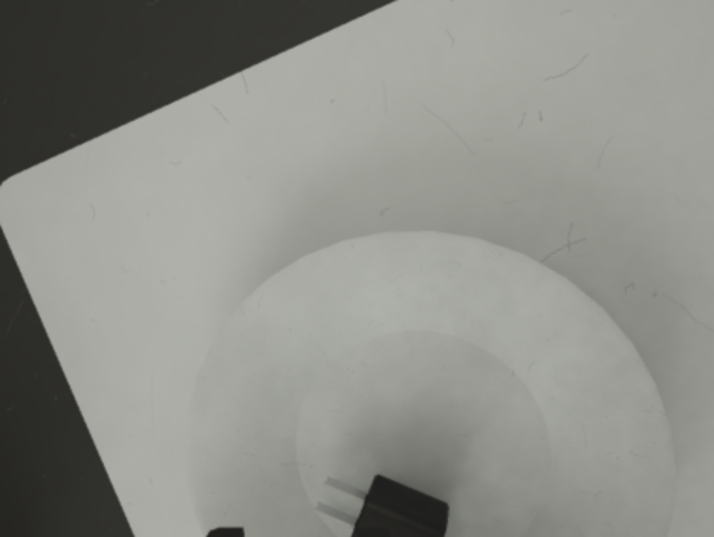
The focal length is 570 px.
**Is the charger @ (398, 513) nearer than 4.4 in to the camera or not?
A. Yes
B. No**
B

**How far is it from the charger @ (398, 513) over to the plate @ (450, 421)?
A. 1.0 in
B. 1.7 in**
B

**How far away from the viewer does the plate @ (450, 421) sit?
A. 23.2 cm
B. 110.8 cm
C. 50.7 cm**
A

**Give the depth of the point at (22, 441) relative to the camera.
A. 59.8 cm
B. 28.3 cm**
B

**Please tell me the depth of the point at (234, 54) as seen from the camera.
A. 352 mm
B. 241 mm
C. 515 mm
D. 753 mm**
B

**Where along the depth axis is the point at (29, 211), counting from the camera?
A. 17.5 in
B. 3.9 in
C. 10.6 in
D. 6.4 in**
C

